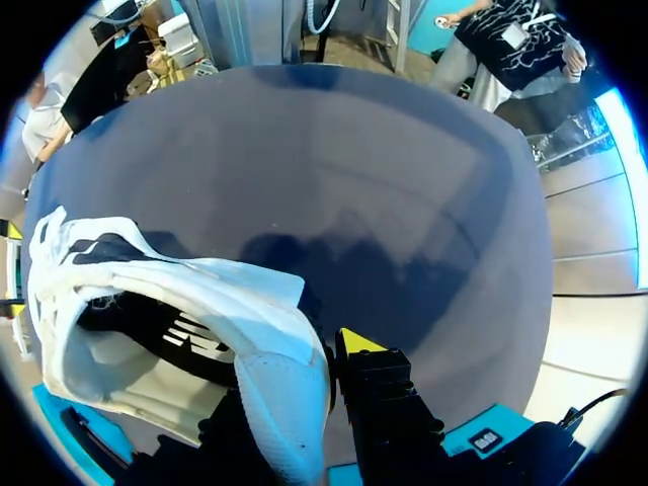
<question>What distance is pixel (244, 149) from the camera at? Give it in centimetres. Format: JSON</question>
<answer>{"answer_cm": 23.0}</answer>
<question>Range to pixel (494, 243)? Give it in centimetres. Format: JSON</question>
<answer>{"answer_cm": 26.4}</answer>
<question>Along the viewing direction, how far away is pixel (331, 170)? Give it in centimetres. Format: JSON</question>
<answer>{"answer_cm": 24.0}</answer>
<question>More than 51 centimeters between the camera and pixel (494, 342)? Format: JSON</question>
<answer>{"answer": false}</answer>
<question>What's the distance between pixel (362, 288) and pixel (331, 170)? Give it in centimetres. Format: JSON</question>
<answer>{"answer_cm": 13.9}</answer>
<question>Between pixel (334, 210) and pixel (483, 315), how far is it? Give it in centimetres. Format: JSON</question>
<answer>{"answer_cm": 27.6}</answer>
